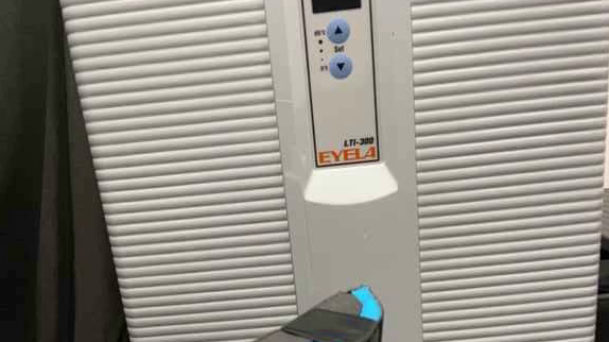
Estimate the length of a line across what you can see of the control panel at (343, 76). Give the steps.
True size: about 3.9 cm
Opposite edges: (309, 78), (374, 75)
Size in pixels = sqrt((374 - 309)^2 + (78 - 75)^2) = 65 px
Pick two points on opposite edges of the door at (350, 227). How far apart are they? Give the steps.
True size: about 31.9 cm
Opposite edges: (107, 227), (598, 227)
Size in pixels = 598 - 107 = 491 px
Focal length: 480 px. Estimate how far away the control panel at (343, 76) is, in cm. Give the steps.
Depth = focal length * true size / size in pixels = 480 * 3.9 / 65 = 28.8 cm
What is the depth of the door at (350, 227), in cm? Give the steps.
Depth = focal length * true size / size in pixels = 480 * 31.9 / 491 = 31.2 cm
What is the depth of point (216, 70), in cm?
29.1
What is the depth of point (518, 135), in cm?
29.5
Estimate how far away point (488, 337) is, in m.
0.33
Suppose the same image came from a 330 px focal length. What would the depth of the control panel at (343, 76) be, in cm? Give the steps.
Depth = focal length * true size / size in pixels = 330 * 3.9 / 65 = 19.8 cm
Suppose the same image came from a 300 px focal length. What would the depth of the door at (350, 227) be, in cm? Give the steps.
Depth = focal length * true size / size in pixels = 300 * 31.9 / 491 = 19.5 cm
